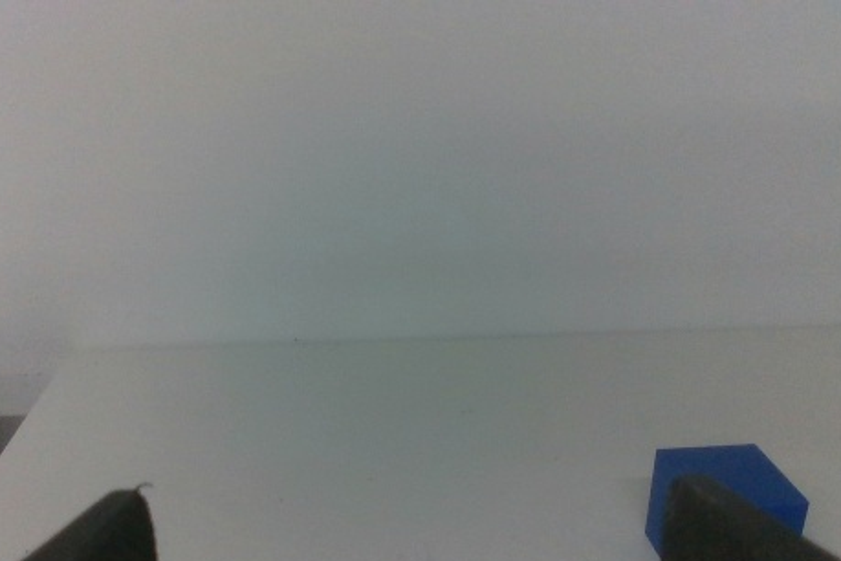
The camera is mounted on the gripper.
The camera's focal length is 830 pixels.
Lateral offset, tool tip to the blue cube? Use centimetres. Just the number. Positive means right.
Answer: 16.3
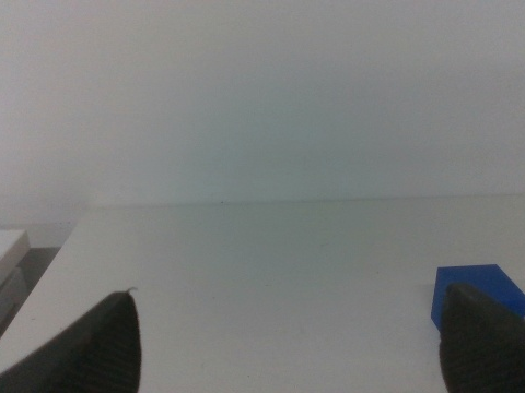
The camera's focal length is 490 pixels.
Lateral offset, tool tip to the blue cube? Use centimetres. Just the number. Use signs: + is right.
Answer: 16.3
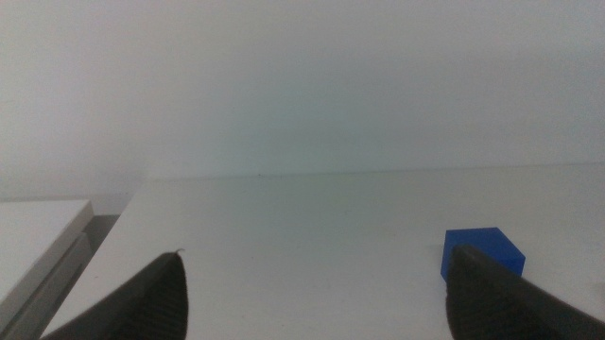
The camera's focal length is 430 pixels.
Lateral offset, tool tip to the blue cube? Use centimetres. Just the number. Use signs: + is right.
Answer: 16.4
